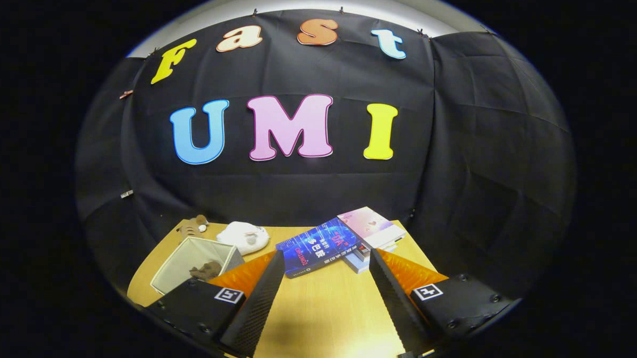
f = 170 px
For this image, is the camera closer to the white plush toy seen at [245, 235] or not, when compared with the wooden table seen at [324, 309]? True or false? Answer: False.
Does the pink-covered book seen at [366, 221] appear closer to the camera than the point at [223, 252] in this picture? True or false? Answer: False.
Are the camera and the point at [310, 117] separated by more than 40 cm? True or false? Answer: True.
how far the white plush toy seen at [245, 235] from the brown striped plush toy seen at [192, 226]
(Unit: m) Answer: About 0.396 m.
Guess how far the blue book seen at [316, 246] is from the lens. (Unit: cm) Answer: About 53.6 cm.
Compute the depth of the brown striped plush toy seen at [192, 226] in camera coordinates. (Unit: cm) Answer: About 66.2 cm.
